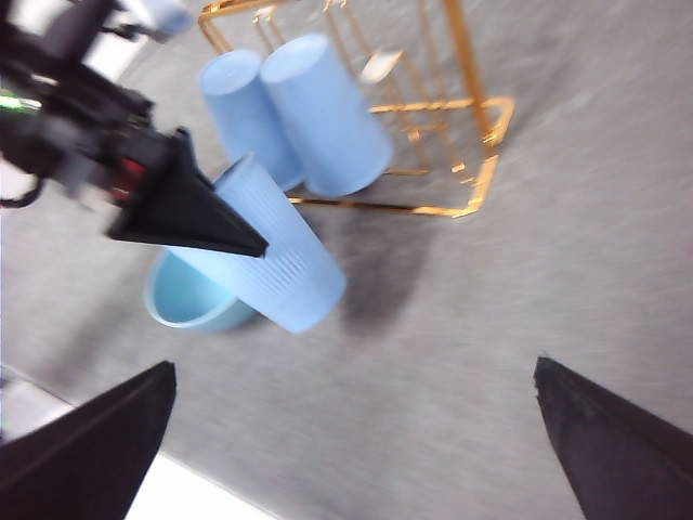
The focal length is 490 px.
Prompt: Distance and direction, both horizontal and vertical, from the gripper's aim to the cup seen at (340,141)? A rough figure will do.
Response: left 0.01 meters; up 0.02 meters

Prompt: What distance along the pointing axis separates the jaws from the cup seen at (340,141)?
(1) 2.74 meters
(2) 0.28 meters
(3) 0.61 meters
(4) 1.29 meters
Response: 2

